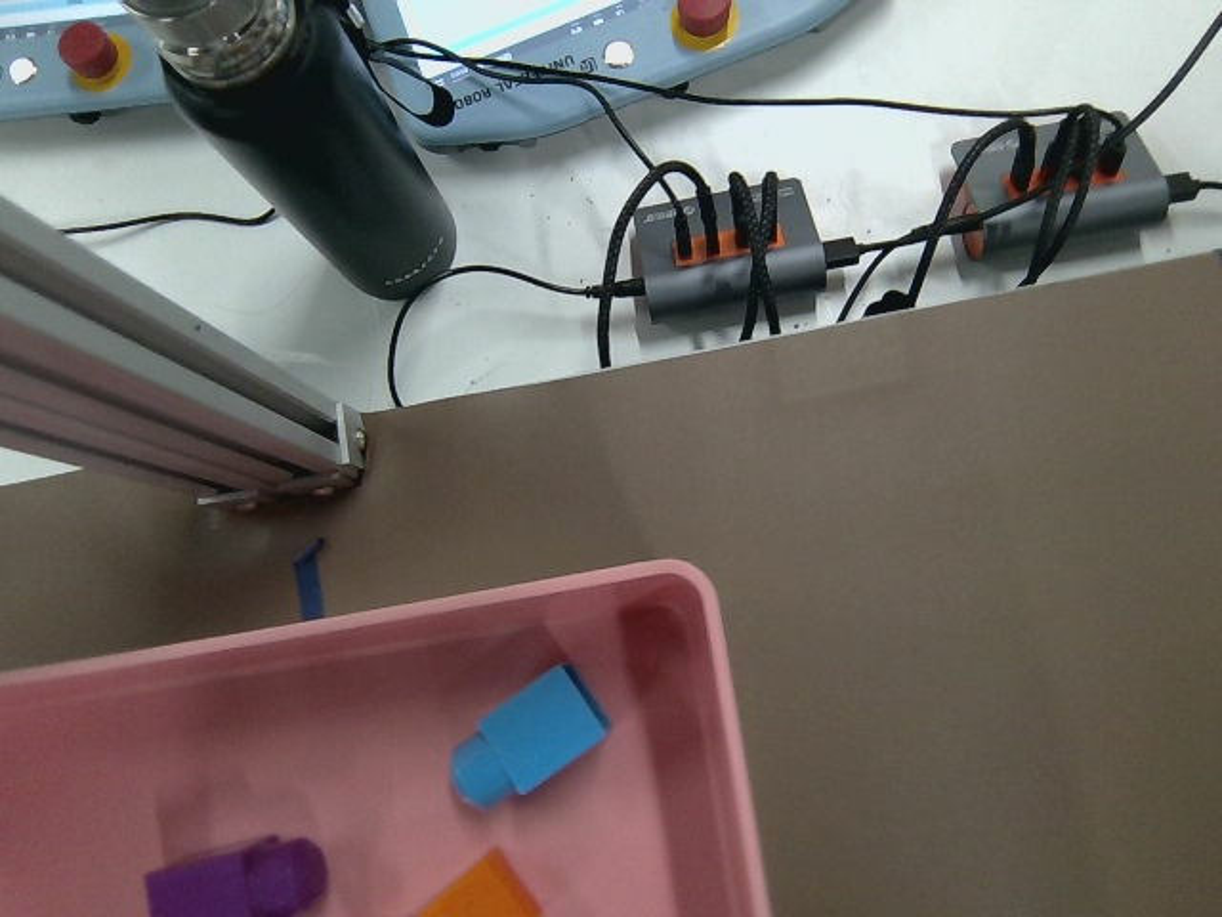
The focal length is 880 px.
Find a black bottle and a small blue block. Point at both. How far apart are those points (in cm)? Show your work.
Black bottle: at (264, 75), depth: about 33.1 cm
Small blue block: at (554, 721), depth: about 32.2 cm
Difference across the image: about 26.3 cm
Depth difference = 33.1 - 32.2 = 0.9 cm
Straight-line distance = sqrt(difference across the image^2 + depth difference^2) = sqrt(26.3^2 + 0.9^2) = 26.3 cm
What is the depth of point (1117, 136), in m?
0.428
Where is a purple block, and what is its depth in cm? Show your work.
Location: (273, 877)
Opposite edges: (146, 876), (325, 876)
Size in pixels = 325 - 146 = 179 px
Real size: about 6.5 cm
Depth = focal length * real size / size in pixels = 880 * 6.5 / 179 = 32.0 cm
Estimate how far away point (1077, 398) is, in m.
0.360
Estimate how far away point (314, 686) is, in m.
0.366
